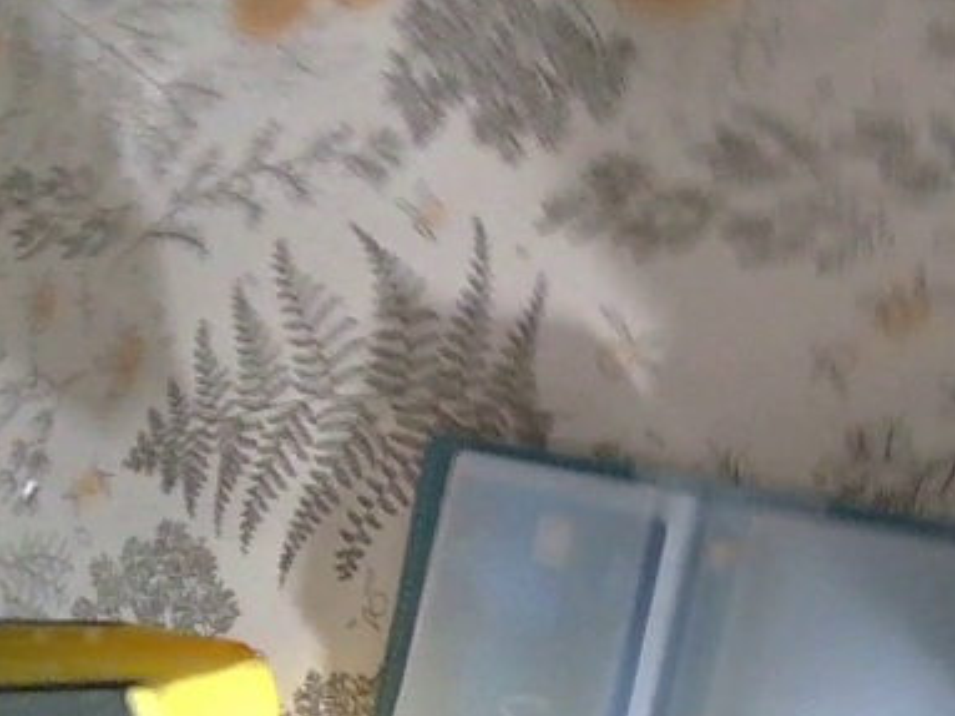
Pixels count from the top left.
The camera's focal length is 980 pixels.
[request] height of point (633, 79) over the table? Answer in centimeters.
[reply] about 0.0 centimeters
